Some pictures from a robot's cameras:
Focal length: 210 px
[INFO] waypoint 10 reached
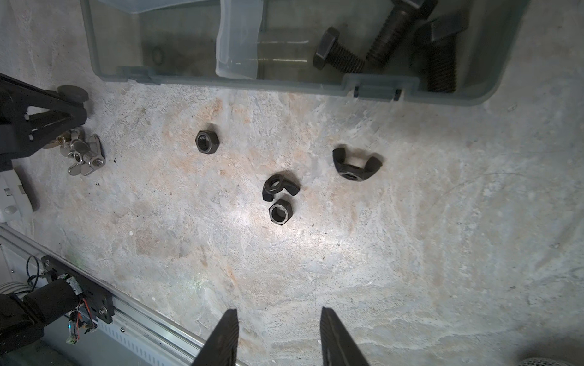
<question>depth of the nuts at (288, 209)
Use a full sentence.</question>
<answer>Seen from the camera, the nuts at (288, 209) lie at a depth of 20.4 centimetres.</answer>
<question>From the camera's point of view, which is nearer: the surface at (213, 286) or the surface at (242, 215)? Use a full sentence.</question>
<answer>The nearer to the camera, of the surface at (213, 286) and the surface at (242, 215), is the surface at (242, 215).</answer>
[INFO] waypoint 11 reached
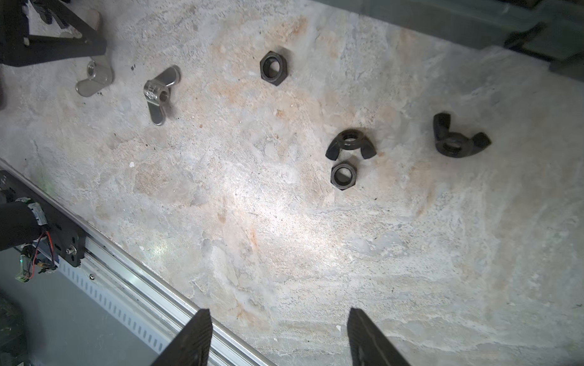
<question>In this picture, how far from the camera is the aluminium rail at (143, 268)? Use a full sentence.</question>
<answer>Relative to the camera, the aluminium rail at (143, 268) sits at a depth of 28.9 centimetres.</answer>
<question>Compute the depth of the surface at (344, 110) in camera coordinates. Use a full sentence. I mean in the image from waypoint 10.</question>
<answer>The photo places the surface at (344, 110) at a depth of 17.9 centimetres.</answer>
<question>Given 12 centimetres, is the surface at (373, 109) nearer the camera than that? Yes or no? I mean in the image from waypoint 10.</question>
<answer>no</answer>
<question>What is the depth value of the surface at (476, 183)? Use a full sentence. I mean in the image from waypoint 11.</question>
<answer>Measured from the camera, the surface at (476, 183) is 16.7 centimetres away.</answer>
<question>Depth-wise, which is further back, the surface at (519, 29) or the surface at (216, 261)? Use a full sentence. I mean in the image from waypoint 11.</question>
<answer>Between the surface at (519, 29) and the surface at (216, 261), the object deeper in the scene is the surface at (216, 261).</answer>
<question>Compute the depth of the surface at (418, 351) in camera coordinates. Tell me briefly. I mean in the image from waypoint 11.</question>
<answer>The surface at (418, 351) sits 20.2 centimetres from the camera.</answer>
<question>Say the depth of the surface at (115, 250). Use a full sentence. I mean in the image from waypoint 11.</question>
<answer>The surface at (115, 250) appears at a camera distance of 29.8 centimetres.</answer>
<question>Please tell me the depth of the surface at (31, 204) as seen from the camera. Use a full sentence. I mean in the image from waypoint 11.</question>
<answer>The photo places the surface at (31, 204) at a depth of 30.7 centimetres.</answer>
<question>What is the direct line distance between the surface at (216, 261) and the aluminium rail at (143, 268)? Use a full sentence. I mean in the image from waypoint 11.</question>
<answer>The surface at (216, 261) and the aluminium rail at (143, 268) sit about 13.2 centimetres from each other.</answer>
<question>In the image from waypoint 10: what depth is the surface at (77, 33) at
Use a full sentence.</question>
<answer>From where the picture was taken, the surface at (77, 33) is about 25.2 centimetres away.</answer>
